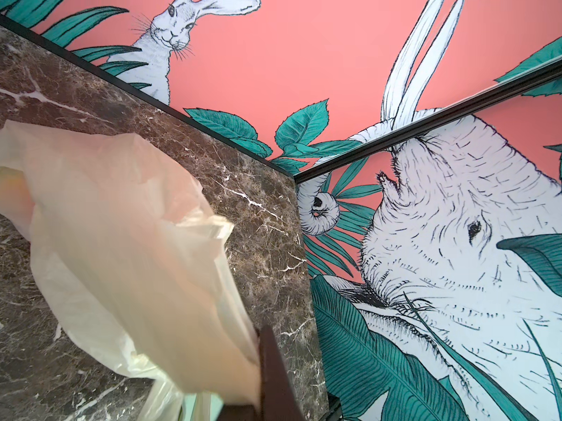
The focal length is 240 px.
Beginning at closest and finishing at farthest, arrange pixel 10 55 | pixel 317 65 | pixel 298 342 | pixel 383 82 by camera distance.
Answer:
1. pixel 10 55
2. pixel 317 65
3. pixel 383 82
4. pixel 298 342

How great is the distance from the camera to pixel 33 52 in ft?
1.047

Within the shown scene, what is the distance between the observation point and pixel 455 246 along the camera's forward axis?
68.9cm

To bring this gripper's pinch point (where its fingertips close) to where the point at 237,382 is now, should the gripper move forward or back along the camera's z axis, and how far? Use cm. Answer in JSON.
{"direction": "back", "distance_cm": 3.0}

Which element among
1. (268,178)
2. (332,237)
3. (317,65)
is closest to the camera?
(317,65)

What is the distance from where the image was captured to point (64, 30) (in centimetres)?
35.6

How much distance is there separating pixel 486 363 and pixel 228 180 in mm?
747

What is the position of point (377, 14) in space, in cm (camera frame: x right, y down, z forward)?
(18.0, -34.8, 45.7)

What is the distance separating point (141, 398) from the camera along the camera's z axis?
33.7cm

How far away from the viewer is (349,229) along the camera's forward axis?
862 mm

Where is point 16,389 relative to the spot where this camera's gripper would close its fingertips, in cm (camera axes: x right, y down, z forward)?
(-28.4, 13.9, 14.3)

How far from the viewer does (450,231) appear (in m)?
0.699

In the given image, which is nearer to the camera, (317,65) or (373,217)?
(317,65)

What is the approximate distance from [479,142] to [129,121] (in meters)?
0.871

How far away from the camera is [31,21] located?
0.333m

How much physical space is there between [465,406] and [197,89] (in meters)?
0.953

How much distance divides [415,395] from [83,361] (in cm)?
78.4

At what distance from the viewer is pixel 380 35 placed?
496 mm

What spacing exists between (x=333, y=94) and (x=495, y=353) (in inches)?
27.42

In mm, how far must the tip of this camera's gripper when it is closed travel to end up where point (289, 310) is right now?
634

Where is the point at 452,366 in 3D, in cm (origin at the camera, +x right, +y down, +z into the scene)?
(42.8, 36.8, 65.1)

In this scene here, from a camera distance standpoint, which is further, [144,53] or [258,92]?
[258,92]

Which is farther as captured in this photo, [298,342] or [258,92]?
[298,342]

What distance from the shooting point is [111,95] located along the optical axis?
1.325 ft

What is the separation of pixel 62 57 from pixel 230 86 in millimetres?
307

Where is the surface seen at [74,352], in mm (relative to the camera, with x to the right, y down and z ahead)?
(-267, 172, 286)

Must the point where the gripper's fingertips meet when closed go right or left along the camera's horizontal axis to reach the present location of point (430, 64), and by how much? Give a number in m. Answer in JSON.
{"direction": "right", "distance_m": 0.358}
